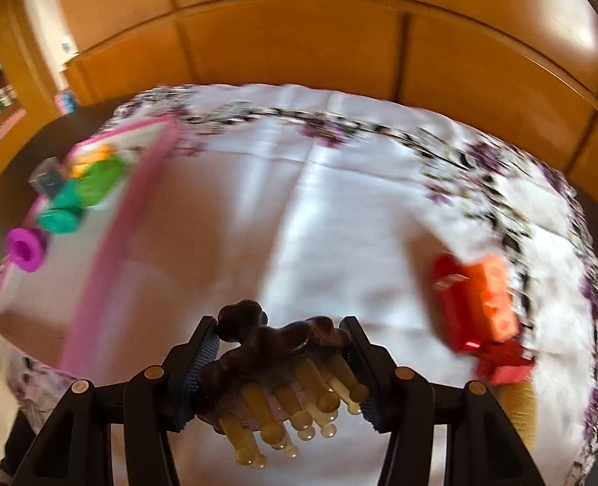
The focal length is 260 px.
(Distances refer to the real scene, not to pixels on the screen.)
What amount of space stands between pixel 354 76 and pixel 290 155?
23.3 cm

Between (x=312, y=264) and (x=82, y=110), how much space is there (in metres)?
0.820

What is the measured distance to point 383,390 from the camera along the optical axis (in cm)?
7.1

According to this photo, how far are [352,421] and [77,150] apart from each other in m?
0.474

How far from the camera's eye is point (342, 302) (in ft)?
0.581

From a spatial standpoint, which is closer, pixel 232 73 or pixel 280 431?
pixel 280 431

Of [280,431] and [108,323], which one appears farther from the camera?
[108,323]

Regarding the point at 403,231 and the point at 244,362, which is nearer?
the point at 244,362

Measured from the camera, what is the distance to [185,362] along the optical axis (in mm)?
79

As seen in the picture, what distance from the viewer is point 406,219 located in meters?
0.216

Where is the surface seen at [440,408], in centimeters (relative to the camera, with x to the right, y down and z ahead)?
(4.7, 5.3, 6.4)

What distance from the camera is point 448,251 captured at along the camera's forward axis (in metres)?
0.199

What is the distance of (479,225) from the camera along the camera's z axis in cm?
21.2

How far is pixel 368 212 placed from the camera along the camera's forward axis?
21.9 cm

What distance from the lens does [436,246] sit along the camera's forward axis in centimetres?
20.1

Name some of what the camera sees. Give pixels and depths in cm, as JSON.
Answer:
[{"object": "orange block", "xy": [494, 295], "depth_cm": 14.5}, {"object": "embroidered cloth", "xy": [327, 218], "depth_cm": 21.6}, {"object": "red cylinder", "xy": [456, 303], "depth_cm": 15.3}]

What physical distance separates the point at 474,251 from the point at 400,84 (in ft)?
0.987

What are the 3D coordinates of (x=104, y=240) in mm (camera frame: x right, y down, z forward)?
(-154, -3, 168)
